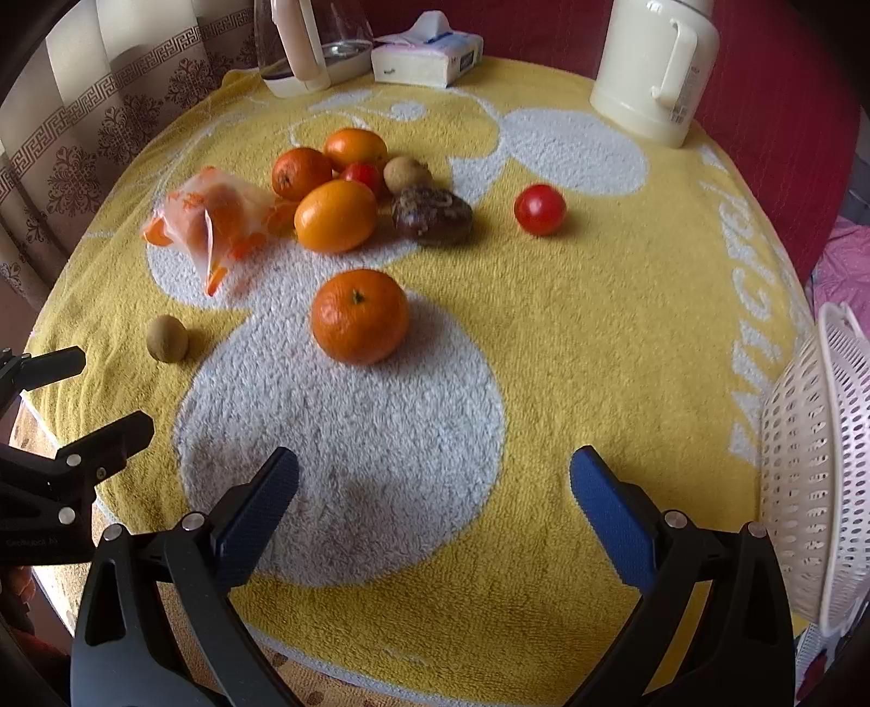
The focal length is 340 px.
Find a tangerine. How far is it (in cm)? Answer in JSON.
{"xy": [360, 317], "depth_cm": 12.0}
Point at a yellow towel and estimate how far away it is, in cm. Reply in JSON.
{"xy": [433, 563], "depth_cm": 10.9}
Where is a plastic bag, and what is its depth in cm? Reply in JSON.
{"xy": [218, 217], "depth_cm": 14.5}
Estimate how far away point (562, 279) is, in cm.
16.2
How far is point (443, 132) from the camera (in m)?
0.221
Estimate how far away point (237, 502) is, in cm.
7.4
